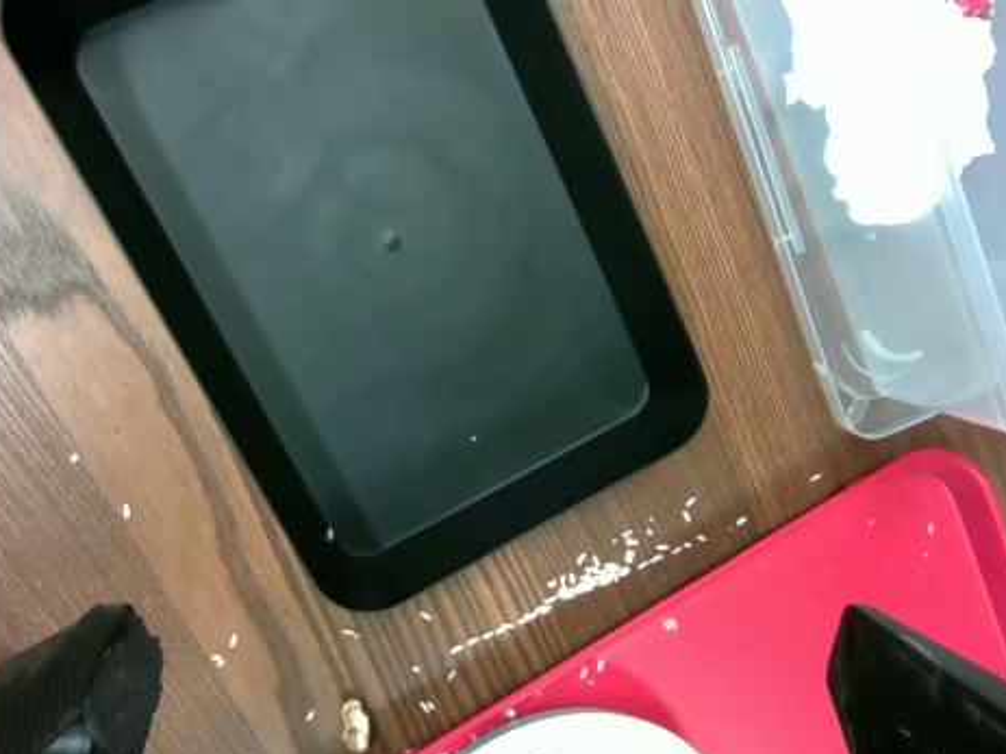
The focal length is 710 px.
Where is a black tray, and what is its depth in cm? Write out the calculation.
Pixel: (342, 151)
Endpoints: (168, 320), (580, 92)
Size in the image = sqrt((580 - 168)^2 + (320 - 92)^2) = 471 px
True size ≈ 20.6 cm
Depth = focal length * true size / size in the image = 710 * 20.6 / 471 = 31.1 cm
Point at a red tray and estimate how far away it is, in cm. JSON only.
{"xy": [713, 663], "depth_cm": 37.3}
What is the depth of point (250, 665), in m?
0.323
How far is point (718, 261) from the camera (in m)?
0.347
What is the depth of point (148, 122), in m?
0.286
